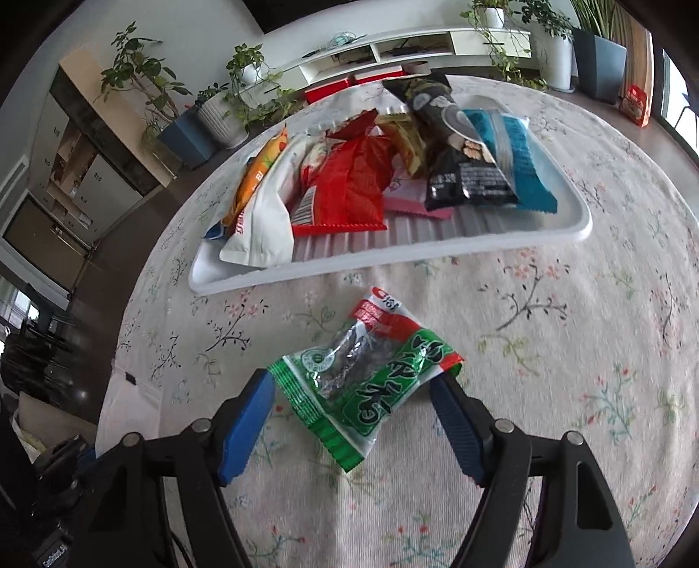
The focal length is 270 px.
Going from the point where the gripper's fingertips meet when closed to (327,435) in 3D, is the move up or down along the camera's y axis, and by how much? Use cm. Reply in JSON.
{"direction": "down", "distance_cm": 2.1}

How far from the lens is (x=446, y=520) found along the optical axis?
0.086 metres

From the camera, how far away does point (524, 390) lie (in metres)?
0.103

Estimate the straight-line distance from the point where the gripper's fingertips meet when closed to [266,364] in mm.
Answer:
62

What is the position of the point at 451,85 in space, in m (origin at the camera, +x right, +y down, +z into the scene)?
(0.143, -0.309, 0.266)

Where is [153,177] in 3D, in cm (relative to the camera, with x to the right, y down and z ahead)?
(-214.3, -137.4, 208.5)

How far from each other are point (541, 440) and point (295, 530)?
127 mm

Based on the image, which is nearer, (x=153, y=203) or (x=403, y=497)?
(x=403, y=497)

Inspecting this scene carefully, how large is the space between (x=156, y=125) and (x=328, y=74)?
1.639 meters

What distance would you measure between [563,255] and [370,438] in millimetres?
149

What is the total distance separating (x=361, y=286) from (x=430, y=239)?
52mm

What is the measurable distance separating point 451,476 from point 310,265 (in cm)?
12.7

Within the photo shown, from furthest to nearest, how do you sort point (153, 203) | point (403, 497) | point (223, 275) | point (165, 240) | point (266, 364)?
point (153, 203) > point (165, 240) > point (223, 275) > point (266, 364) > point (403, 497)

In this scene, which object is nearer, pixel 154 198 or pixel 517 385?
pixel 517 385

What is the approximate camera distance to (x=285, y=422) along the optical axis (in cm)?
13.7

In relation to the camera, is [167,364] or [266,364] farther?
[167,364]

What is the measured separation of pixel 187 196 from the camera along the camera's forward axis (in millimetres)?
1716

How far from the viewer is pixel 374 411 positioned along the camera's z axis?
0.105 meters

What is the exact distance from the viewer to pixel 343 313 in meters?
0.156

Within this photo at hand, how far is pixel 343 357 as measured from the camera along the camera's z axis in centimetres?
12.3

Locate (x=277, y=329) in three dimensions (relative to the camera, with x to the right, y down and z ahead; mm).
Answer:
(-47, 17, 169)

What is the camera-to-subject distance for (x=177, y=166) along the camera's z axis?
211.7 centimetres

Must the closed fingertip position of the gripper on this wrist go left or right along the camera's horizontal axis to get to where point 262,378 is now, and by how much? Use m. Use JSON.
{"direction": "left", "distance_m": 0.037}

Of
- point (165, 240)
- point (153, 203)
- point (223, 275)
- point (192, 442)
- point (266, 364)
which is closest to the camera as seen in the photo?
point (192, 442)

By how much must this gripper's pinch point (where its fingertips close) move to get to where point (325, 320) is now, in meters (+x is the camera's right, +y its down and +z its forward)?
(-0.016, -0.027, 0.029)

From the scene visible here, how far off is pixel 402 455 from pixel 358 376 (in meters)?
0.044

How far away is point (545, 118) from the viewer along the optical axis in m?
0.182
